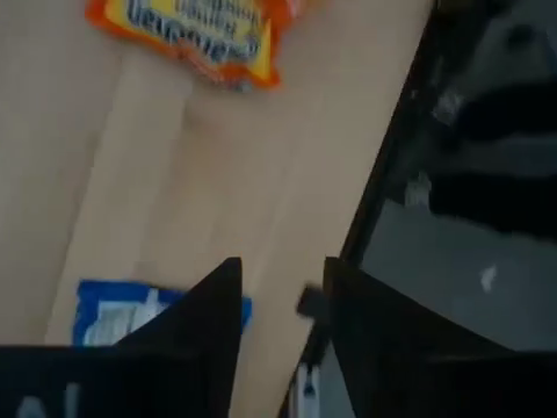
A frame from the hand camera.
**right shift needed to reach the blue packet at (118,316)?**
No

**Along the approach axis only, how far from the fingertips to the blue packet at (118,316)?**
~11.5 centimeters

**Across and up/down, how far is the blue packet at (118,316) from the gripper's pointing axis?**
Left 10.1 centimeters / down 9.5 centimeters

